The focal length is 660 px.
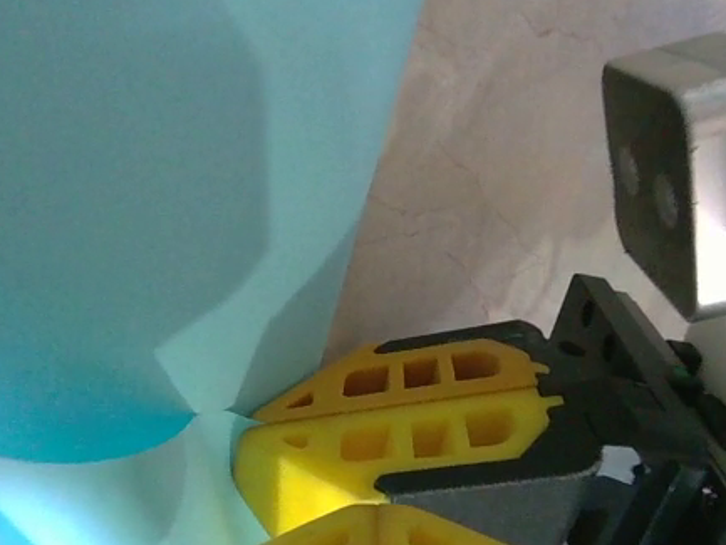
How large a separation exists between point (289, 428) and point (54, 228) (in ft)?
0.198

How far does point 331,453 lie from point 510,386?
1.53 inches

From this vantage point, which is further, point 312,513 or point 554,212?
point 554,212

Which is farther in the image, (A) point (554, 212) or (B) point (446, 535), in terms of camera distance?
(A) point (554, 212)

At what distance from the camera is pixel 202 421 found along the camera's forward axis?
13.0 centimetres

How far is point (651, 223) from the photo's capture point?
12.0 cm

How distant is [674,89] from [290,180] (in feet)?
0.235

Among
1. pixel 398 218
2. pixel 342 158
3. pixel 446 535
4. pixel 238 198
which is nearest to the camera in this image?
pixel 446 535

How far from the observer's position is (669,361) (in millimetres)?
143

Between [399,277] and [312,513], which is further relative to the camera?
[399,277]

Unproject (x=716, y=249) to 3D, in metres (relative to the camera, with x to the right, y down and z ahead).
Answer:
(0.056, -0.004, 0.104)

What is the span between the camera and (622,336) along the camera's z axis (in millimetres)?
147

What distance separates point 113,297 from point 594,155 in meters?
0.227

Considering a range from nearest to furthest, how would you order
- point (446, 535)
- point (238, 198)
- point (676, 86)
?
point (446, 535)
point (676, 86)
point (238, 198)

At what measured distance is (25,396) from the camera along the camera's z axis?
9.9 cm

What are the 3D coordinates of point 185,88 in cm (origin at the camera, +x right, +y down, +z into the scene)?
(-2.9, -3.0, 10.9)

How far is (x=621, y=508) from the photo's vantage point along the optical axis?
119 millimetres

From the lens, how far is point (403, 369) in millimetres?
146

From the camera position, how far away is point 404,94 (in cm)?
15.9

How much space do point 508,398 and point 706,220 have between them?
50 mm

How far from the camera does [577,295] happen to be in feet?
0.560

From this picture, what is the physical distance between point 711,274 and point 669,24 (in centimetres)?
26.3

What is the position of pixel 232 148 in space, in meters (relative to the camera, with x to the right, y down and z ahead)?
(-0.024, -0.022, 0.120)
